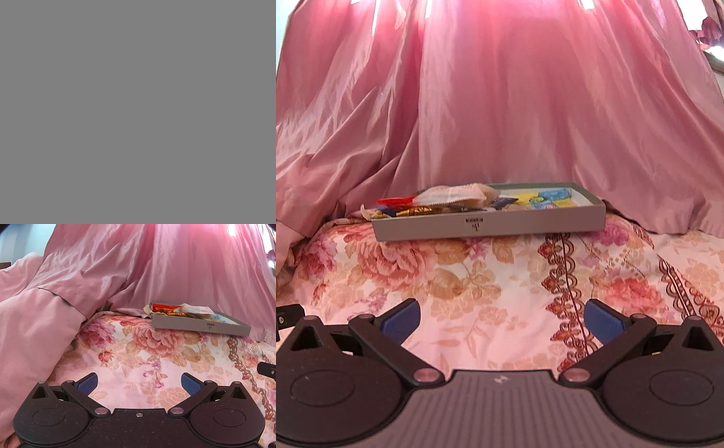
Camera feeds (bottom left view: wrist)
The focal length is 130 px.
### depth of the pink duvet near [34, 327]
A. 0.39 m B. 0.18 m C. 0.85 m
B

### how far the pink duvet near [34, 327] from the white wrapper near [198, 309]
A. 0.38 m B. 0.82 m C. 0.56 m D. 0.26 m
A

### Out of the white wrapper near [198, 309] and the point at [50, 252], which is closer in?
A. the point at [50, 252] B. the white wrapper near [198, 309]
B

